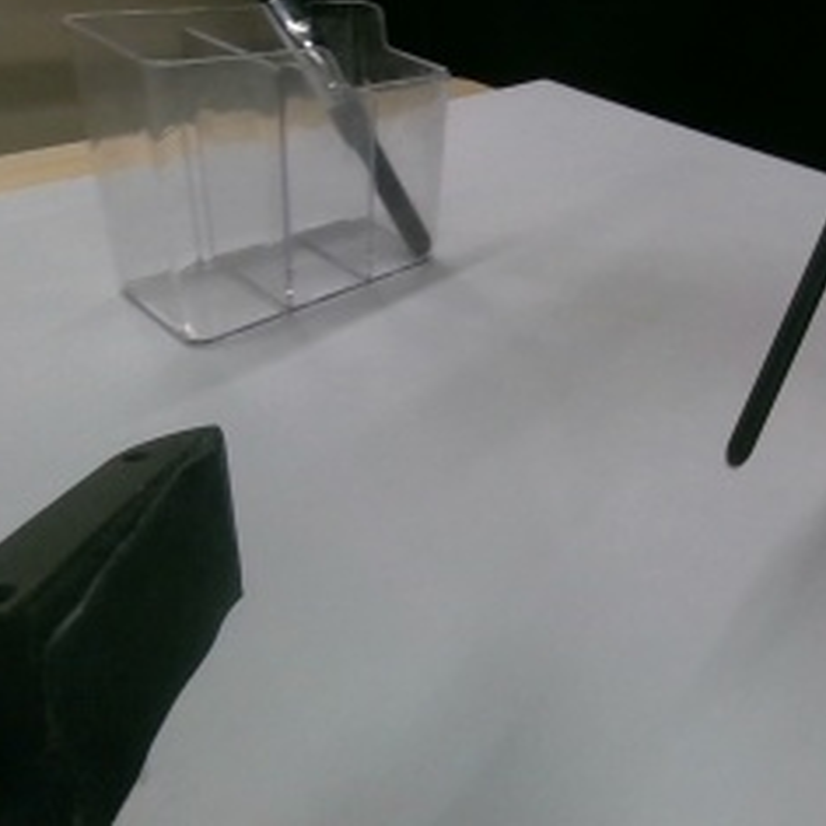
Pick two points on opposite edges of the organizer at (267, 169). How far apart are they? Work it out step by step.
Real span ~ 13.1 cm
Opposite edges: (99, 185), (441, 125)
Span in the image = sqrt((441 - 99)**2 + (185 - 125)**2) = 347 px
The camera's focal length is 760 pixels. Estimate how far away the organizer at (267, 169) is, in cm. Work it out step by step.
Distance = focal length * real span / span in the image = 760 * 13.1 / 347 = 28.7 cm
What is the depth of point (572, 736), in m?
0.178
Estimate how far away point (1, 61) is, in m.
1.241
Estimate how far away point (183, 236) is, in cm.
25.5
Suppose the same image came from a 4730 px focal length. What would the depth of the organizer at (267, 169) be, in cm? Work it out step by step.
Distance = focal length * real span / span in the image = 4730 * 13.1 / 347 = 178.6 cm
